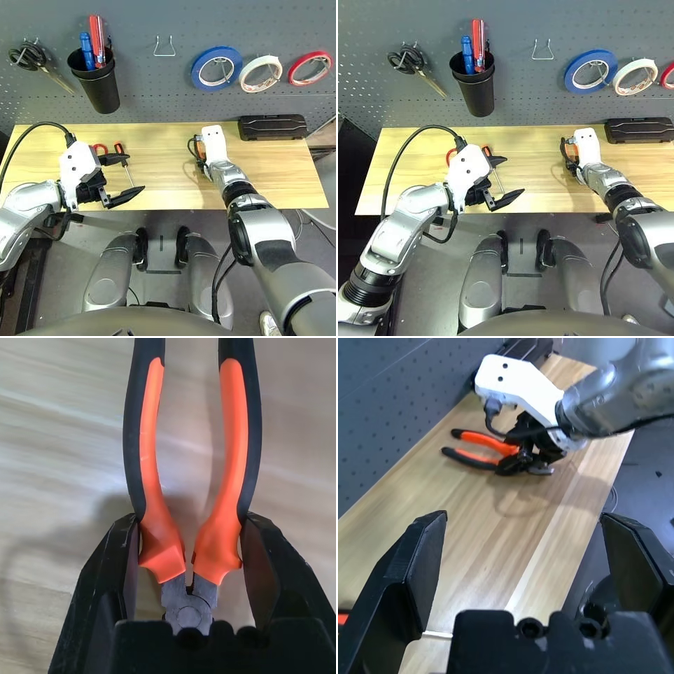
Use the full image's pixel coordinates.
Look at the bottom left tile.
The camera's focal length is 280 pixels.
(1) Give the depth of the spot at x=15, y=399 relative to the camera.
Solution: Its depth is about 4.7 in.
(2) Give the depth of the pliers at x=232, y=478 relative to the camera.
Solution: Its depth is about 4.2 in.
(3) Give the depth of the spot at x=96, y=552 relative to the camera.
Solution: Its depth is about 3.6 in.
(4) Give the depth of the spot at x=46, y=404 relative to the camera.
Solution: Its depth is about 4.8 in.
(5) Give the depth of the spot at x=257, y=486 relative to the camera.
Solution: Its depth is about 5.0 in.
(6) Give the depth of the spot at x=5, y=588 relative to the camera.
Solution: Its depth is about 4.5 in.
